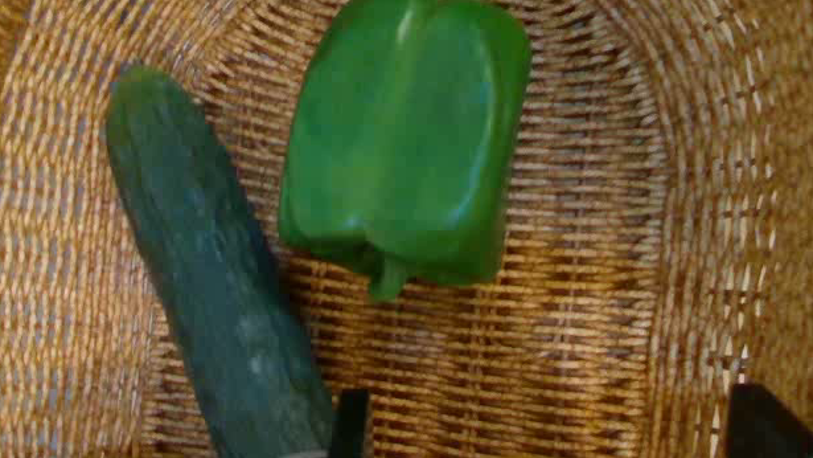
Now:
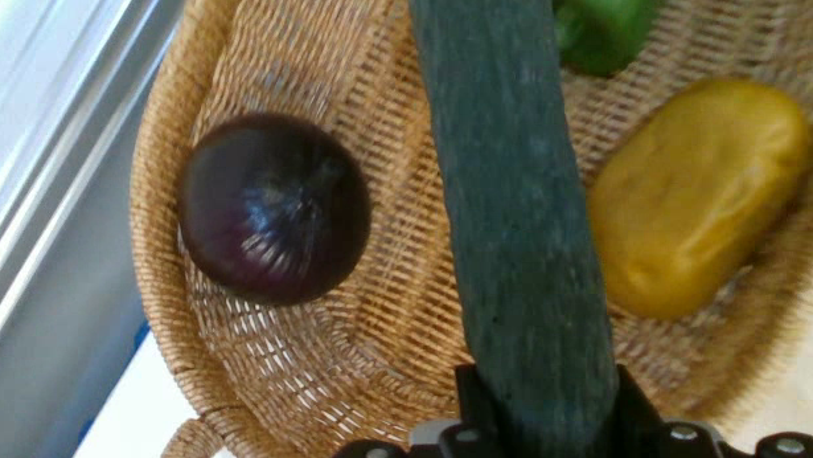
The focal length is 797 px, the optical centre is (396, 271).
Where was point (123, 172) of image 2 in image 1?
out of view
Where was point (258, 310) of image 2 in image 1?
out of view
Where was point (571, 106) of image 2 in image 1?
[443, 321]
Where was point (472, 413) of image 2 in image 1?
on the gripper
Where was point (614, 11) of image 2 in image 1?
[459, 255]
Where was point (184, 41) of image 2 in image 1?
out of view
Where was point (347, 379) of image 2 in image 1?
out of view
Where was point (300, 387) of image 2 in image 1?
out of view
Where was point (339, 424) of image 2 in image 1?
out of view
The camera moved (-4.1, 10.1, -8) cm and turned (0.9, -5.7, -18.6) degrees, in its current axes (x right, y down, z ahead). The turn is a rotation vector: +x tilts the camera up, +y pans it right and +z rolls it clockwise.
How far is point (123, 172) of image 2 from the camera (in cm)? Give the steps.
Same point in image 1: out of view, so can't triangulate
Depth ~ 51.9 cm
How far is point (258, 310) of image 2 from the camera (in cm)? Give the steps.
Same point in image 1: out of view, so can't triangulate
Depth ~ 36.9 cm
